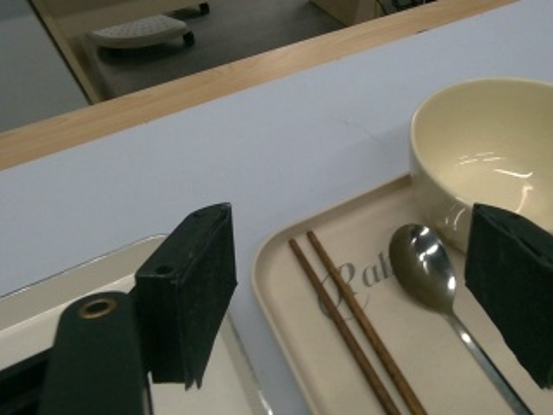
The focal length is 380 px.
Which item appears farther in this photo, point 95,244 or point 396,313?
point 95,244

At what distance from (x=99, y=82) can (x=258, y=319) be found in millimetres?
1536

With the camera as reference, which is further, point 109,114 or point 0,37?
point 0,37

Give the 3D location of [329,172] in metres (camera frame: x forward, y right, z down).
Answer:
(0.278, 0.040, -0.026)

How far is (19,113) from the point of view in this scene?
120.1 centimetres

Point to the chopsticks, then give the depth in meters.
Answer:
(360,317), 0.198 meters

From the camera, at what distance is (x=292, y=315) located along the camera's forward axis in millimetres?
206

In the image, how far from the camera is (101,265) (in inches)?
8.93

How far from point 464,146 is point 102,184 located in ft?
0.867

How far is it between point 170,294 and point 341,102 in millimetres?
296

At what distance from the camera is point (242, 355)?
186 mm

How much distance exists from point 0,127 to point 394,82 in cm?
128.6

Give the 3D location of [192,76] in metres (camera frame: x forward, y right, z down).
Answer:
(0.425, -0.092, -0.145)

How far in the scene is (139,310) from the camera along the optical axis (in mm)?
71

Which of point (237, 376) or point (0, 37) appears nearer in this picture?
point (237, 376)

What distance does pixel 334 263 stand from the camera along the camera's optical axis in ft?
0.735

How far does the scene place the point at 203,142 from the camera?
1.037 feet

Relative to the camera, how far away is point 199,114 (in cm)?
34.2
